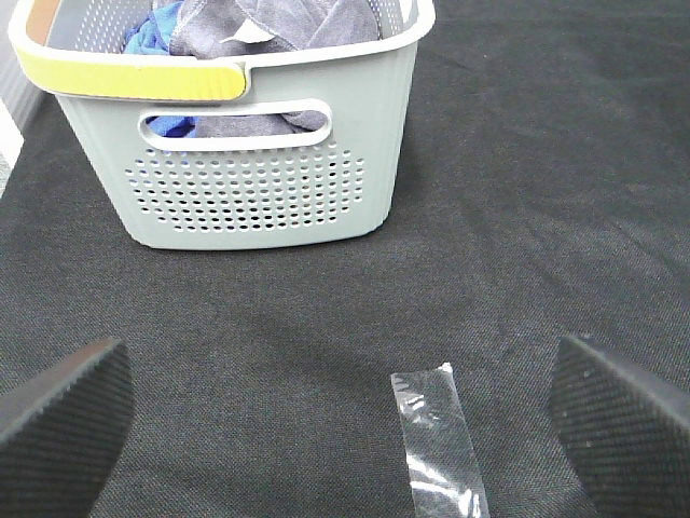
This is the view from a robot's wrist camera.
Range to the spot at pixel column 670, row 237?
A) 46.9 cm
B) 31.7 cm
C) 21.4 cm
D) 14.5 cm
A)
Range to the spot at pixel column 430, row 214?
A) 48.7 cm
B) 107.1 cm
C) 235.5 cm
A)
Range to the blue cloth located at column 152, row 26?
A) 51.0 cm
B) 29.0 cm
A)
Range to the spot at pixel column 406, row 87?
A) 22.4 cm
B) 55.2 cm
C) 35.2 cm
C)
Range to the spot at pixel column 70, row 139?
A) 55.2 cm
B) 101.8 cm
A)
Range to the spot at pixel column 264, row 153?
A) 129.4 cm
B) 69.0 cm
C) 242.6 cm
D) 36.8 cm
D)
